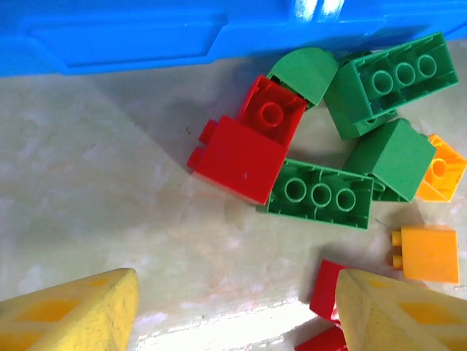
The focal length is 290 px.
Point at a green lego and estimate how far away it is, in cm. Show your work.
Pixel: (309, 191)
Edge pixels: (312, 219), (321, 166)
Apparent span = √((321 − 312)² + (219 − 166)²) = 54 px
True span ≈ 3.0 cm
Depth = focal length × true span ÷ apparent span = 290 × 3.0 ÷ 54 = 16.1 cm
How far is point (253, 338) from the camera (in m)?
0.17
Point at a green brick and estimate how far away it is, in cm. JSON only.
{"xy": [376, 83], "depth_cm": 15.6}
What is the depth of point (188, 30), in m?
0.12
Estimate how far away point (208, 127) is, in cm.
14.4
